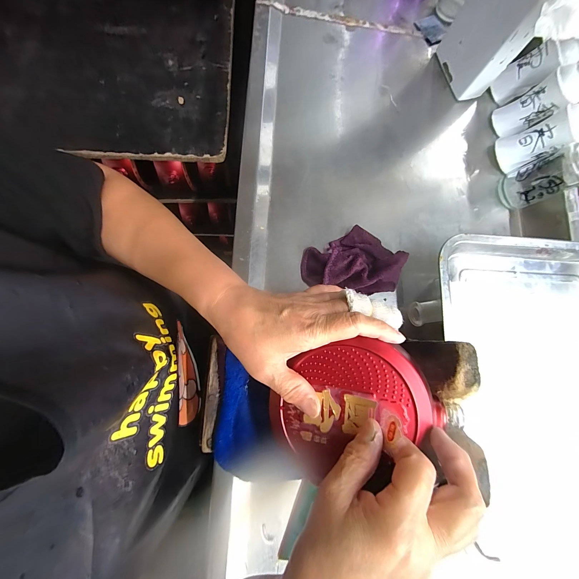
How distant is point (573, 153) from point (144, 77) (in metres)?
0.662

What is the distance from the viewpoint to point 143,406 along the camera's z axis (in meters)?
0.220

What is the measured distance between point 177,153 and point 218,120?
90 millimetres

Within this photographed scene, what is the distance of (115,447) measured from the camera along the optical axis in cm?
19.9

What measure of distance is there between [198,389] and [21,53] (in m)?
0.631

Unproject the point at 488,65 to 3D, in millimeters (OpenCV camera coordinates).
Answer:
(296, -334, 388)

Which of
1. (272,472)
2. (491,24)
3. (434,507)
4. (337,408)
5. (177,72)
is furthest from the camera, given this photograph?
(177,72)

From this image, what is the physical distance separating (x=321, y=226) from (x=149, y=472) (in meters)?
0.326

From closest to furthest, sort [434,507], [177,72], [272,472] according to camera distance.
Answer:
1. [434,507]
2. [272,472]
3. [177,72]

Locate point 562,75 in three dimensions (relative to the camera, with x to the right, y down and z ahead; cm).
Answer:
(38.4, -30.1, 36.6)

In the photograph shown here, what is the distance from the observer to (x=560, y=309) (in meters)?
0.343

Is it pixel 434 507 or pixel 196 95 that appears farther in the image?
pixel 196 95

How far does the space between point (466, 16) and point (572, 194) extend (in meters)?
0.311

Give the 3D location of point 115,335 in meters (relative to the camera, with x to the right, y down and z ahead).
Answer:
(-0.133, 0.035, 0.200)

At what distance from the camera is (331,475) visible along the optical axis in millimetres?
177

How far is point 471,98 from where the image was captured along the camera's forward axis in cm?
44.5

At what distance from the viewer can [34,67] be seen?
438 millimetres

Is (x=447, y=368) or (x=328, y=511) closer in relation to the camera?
(x=328, y=511)

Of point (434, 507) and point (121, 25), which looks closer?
point (434, 507)

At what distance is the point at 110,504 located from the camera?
186mm

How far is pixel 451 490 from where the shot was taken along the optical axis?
0.536 feet

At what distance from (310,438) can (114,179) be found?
315 mm

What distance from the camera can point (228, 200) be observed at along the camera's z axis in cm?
59.4
